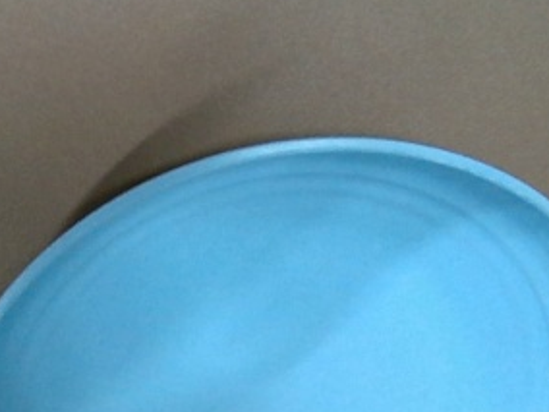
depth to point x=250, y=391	8.5 inches
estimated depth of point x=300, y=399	8.7 inches
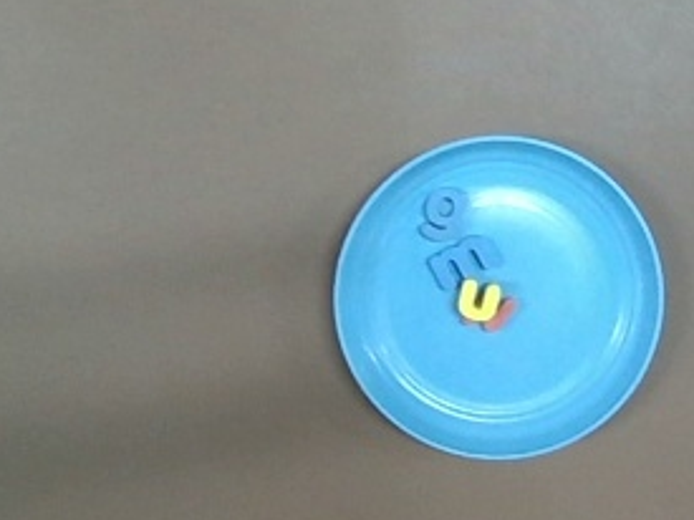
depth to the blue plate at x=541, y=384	23.7 inches
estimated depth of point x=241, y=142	24.0 inches
